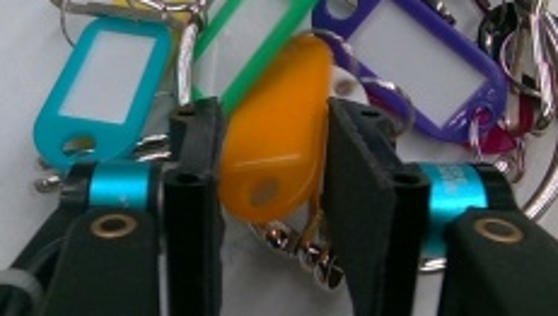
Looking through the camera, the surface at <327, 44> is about 114 mm away.
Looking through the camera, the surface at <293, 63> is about 105 mm away.
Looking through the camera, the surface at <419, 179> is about 72 mm away.
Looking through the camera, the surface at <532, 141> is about 127 mm away.
